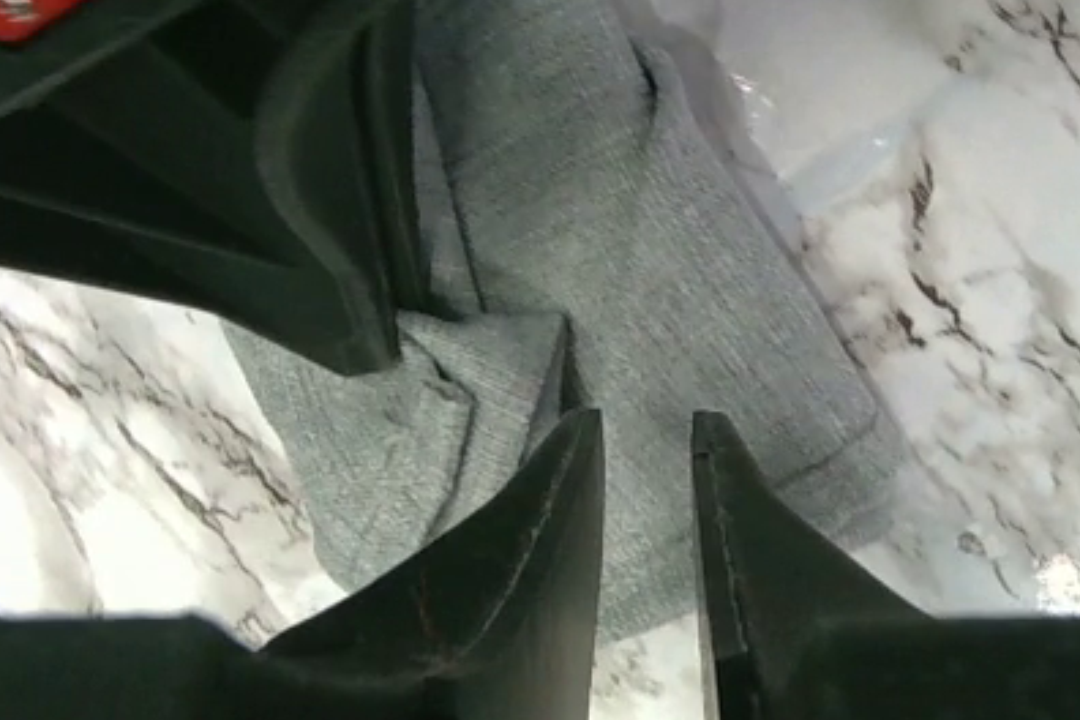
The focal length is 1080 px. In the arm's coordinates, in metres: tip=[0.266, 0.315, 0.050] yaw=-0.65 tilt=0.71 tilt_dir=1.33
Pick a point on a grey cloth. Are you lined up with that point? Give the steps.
Grey cloth: at (606, 265)
Where the gripper would land if lowered straight down: (692, 394)
Error right in the image ≈ -0.015 m
Error up in the image ≈ 0.019 m
Image right, in the arm's axes = (cos(yaw), sin(yaw)) = (cos(-0.65), sin(-0.65)) = (0.796, -0.605)
Image up, in the arm's axes = (-sin(yaw), cos(yaw)) = (0.605, 0.796)
Move = error right × image right + error up × image up = -0.015 × (0.796, -0.605) + 0.019 × (0.605, 0.796) = (0.000, 0.024) m
New position = tip + move = (0.266, 0.315) + (0.000, 0.024) = (0.266, 0.339) m
Length of the move = √(0.000² + 0.024²) = 0.024 m
Lined up (within 0.02 m)? 0.024 ≥ 0.02, so no
